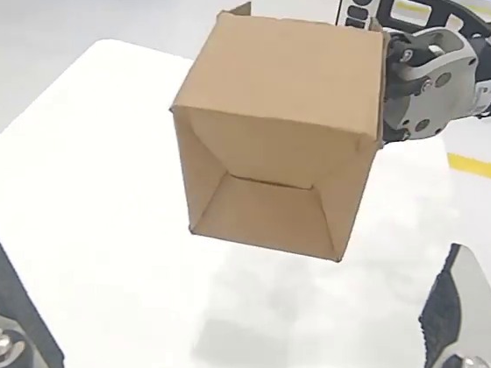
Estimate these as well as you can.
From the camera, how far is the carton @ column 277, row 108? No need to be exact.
16 cm or so.
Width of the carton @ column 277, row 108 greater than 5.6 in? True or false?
false
